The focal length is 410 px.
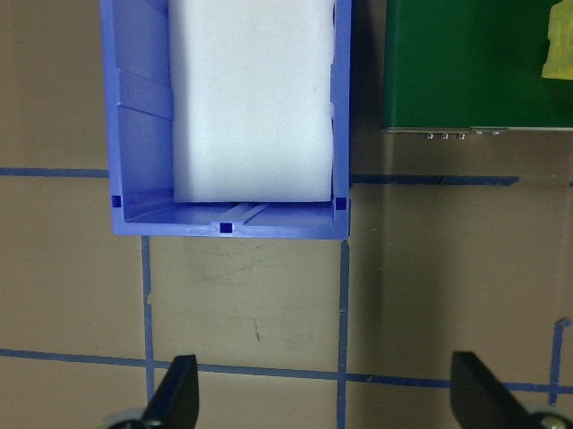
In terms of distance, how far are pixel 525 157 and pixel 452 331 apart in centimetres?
20.6

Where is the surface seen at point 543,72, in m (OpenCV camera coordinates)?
(0.219, -0.123, 0.356)

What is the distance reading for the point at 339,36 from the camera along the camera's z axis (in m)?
0.317

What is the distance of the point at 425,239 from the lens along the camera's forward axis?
1.510 ft

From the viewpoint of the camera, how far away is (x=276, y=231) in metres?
0.342

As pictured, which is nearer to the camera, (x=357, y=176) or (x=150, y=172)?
(x=150, y=172)

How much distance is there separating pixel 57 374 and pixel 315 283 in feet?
1.198

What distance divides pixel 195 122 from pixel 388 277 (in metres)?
0.273

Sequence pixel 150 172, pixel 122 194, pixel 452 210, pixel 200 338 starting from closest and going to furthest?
pixel 122 194
pixel 150 172
pixel 452 210
pixel 200 338

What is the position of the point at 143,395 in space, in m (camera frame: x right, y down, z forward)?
(-0.188, 0.233, 0.532)

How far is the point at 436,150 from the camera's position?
44.6 cm

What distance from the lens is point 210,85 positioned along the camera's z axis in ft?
1.421

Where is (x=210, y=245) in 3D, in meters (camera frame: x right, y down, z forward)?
(-0.094, 0.036, 0.492)

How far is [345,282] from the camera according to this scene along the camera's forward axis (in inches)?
18.84

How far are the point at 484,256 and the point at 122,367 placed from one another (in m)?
0.461

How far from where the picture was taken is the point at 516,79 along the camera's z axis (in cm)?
36.0

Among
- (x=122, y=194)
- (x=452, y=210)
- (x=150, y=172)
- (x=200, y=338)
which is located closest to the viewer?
(x=122, y=194)

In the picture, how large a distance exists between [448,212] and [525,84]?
148mm

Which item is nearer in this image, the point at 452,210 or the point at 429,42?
the point at 429,42

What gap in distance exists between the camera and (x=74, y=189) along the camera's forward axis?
0.506m

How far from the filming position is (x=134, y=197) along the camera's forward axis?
37.2 centimetres

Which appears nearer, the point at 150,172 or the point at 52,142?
the point at 150,172

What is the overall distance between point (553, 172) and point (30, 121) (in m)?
0.599
